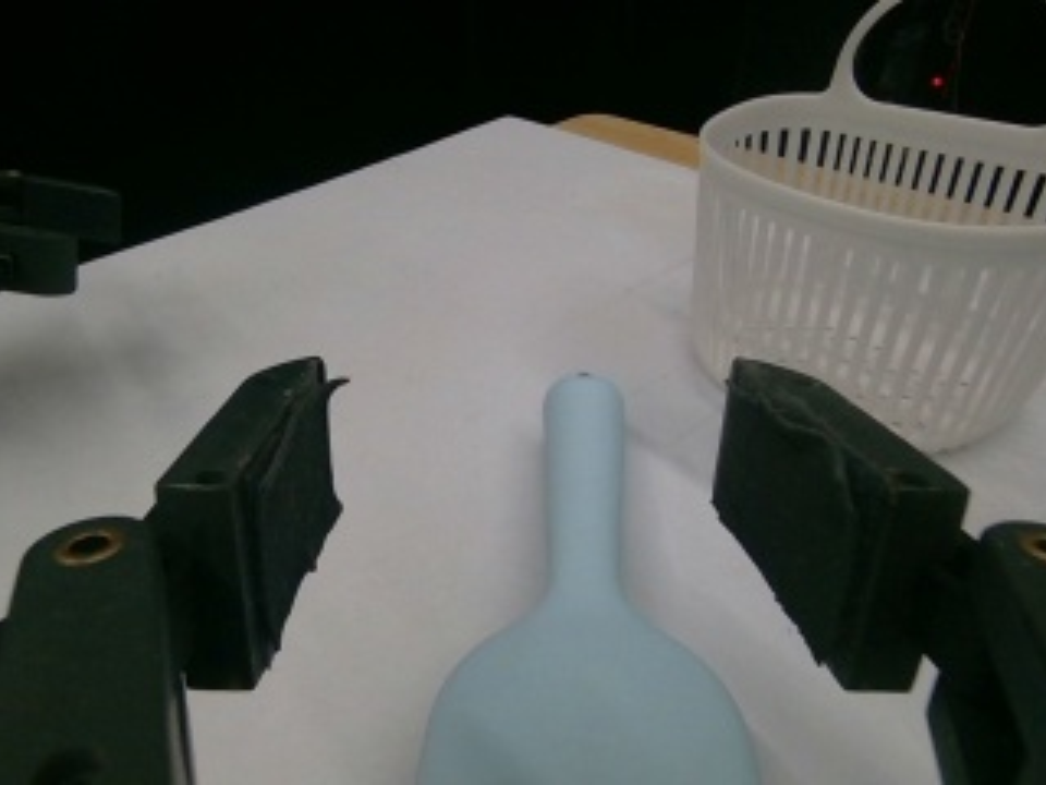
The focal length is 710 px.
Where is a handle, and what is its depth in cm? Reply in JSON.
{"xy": [583, 407], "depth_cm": 24.7}
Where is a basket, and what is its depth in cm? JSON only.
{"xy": [910, 230], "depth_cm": 19.7}
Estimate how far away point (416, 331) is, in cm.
35.3
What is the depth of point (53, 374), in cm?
35.3
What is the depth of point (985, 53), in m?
1.510
